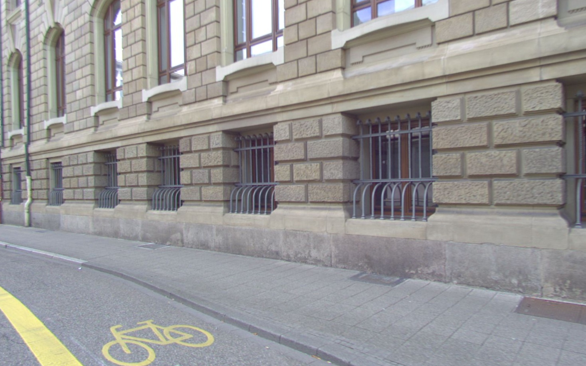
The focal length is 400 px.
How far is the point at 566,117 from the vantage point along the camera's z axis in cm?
473

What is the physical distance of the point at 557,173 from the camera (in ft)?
15.8

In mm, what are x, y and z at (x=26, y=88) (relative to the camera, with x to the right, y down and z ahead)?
(-11132, -3834, 17297)

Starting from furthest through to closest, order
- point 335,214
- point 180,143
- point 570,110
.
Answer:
1. point 180,143
2. point 335,214
3. point 570,110

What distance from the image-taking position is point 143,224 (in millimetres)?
10966

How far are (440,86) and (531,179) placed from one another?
178cm

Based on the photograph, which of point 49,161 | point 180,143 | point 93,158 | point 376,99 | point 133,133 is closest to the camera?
point 376,99

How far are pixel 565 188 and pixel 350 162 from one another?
3297mm

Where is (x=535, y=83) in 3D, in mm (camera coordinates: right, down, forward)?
(3088, -1234, 4925)

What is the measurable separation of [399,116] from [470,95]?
3.98 feet

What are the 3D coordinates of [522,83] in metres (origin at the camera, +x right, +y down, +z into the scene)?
(2.98, -1.25, 5.02)

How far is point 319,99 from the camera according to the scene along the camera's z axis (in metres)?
7.09

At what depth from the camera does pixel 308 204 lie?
24.2 feet

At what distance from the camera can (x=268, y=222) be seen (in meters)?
7.91

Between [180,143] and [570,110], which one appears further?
[180,143]

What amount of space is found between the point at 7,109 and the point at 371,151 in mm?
19041

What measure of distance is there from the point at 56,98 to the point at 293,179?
1324cm

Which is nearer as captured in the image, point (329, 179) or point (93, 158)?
point (329, 179)

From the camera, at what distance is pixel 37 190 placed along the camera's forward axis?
54.3ft

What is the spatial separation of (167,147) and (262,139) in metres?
3.10

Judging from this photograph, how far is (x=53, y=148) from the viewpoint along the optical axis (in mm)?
15159

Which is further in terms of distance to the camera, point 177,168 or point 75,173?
point 75,173

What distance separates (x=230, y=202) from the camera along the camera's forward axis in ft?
30.0
